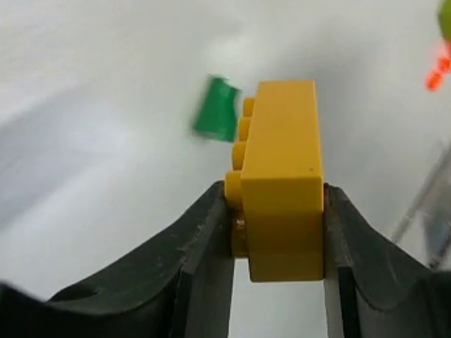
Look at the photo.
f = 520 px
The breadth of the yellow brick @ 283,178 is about two centimetres.
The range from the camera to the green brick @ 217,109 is twenty-eight centimetres.
